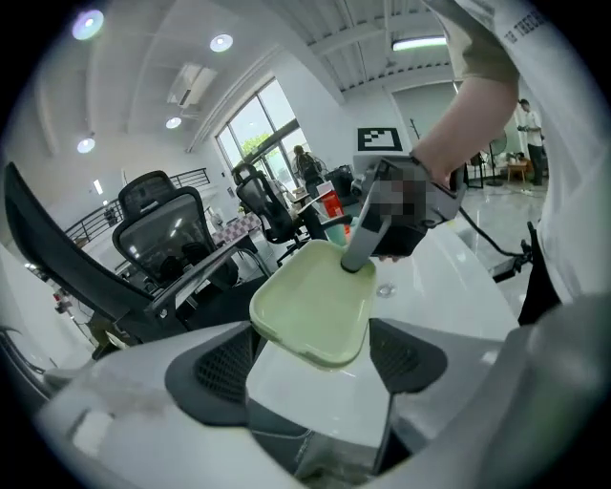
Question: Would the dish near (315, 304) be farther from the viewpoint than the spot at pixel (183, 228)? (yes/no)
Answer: No.

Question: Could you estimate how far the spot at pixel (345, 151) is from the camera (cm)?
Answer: 310.9 cm.

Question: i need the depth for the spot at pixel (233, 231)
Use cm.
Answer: 202.4 cm.

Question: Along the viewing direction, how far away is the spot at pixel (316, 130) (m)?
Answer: 3.018 m.

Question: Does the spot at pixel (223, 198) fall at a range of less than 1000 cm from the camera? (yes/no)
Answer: Yes.

